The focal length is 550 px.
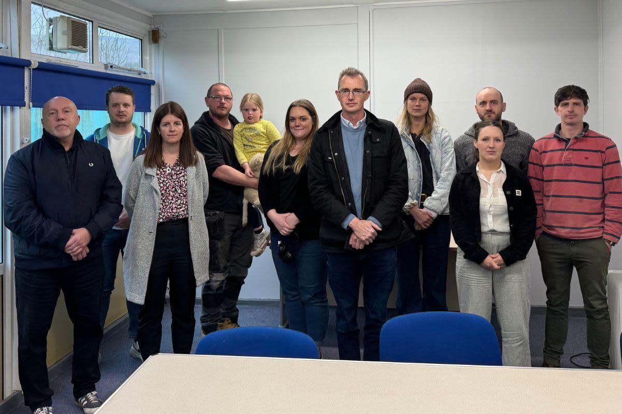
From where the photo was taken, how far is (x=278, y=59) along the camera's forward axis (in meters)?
5.11

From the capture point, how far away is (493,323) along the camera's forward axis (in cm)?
455

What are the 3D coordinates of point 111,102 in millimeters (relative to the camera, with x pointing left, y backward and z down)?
(1272, -3529, -668)

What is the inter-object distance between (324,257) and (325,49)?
8.37 feet

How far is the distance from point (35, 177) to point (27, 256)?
406 mm

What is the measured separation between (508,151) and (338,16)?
2.27m

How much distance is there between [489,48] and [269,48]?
6.40ft

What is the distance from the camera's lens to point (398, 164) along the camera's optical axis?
2891 mm

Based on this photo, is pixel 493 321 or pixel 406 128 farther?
pixel 493 321

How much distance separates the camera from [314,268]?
3152 millimetres

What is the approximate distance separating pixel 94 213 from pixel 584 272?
2765 millimetres

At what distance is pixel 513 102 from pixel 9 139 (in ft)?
12.7

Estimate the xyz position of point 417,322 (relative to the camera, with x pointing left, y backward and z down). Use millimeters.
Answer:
(-387, -2014, 421)

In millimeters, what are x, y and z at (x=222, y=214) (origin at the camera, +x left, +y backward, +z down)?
(565, -3525, 48)

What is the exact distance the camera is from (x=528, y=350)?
3029mm

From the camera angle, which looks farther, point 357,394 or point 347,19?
point 347,19

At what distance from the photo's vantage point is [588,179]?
312 cm

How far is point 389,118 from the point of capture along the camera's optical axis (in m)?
5.00

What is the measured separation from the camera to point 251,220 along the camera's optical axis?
374 cm

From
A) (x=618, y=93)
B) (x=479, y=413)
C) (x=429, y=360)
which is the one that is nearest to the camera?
(x=479, y=413)

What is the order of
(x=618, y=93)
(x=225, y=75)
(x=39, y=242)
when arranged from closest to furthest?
(x=39, y=242) < (x=618, y=93) < (x=225, y=75)

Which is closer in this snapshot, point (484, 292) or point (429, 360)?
point (429, 360)

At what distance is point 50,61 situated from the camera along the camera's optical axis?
12.3 feet
